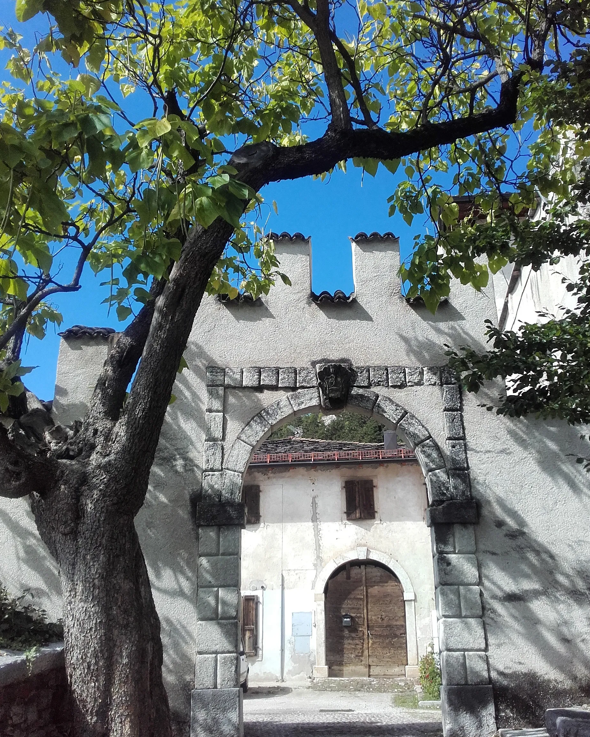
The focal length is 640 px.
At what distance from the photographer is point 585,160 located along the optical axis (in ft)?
17.9

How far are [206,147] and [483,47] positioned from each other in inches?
135

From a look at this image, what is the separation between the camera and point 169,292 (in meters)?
3.28

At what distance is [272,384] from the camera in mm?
6565

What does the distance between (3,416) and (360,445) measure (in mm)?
10599

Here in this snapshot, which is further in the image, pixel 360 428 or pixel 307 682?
pixel 360 428

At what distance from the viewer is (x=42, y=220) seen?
9.38 ft

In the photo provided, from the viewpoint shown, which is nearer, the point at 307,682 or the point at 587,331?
the point at 587,331

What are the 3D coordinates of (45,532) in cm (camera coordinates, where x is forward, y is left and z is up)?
(333, 130, -85)

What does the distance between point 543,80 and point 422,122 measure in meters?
1.26

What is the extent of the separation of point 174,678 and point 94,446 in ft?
10.6

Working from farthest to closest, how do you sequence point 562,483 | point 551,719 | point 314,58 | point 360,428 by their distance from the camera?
point 360,428
point 562,483
point 314,58
point 551,719

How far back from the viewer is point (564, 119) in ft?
12.4

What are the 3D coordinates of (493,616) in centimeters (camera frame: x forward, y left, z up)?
(584, -183, -228)

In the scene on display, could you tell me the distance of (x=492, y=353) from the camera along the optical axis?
17.7ft

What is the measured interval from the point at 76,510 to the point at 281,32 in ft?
13.7

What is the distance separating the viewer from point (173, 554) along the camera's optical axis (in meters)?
6.09

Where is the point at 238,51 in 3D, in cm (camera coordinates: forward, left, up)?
(499, 44, 249)

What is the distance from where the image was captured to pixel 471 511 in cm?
604

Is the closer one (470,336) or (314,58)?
(314,58)

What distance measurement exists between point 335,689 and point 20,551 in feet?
26.3

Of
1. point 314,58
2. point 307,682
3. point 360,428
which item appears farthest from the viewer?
point 360,428

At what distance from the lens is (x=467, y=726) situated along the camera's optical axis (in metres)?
5.51
